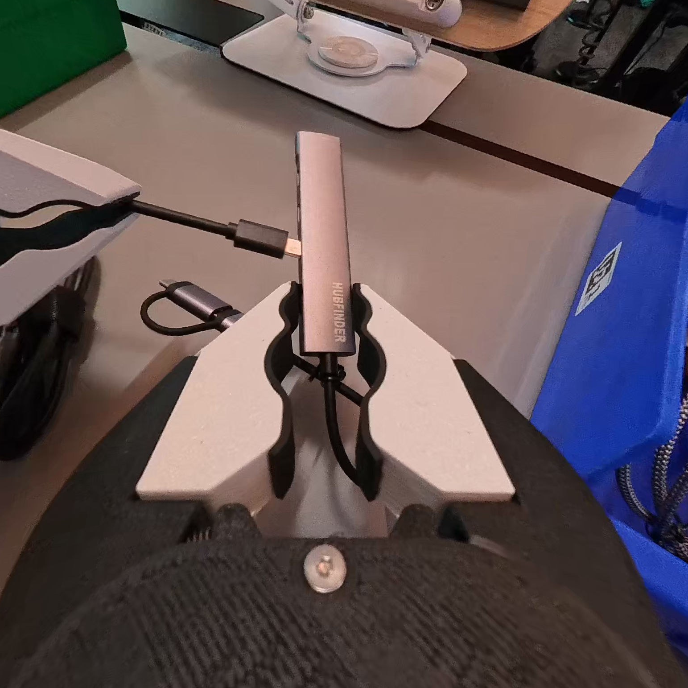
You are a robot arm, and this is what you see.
[request] camera to the bench at (476,223) longer than camera to the grey hub at (322,242)?
A. No
B. Yes
[reply] B
[request] Say the depth of the surface at (617,209).
A. 132 mm
B. 255 mm
C. 492 mm
[reply] B
[request] Tell me the distance from the viewpoint to the surface at (620,258).
A. 90 mm
B. 41 mm
C. 197 mm
[reply] C
[request] Estimate depth: the surface at (287,455).
A. 110 mm
B. 37 mm
C. 76 mm
D. 53 mm
[reply] C
[request] I'm trying to tell which is farther from the camera, the surface at (72,140) or the surface at (97,430).
A. the surface at (72,140)
B. the surface at (97,430)
[reply] A
[request] What depth does the camera see the surface at (149,463) at?
A. 37 mm
B. 67 mm
[reply] B
[request] What is the depth value of the surface at (500,308)?
A. 471 mm
B. 232 mm
[reply] B
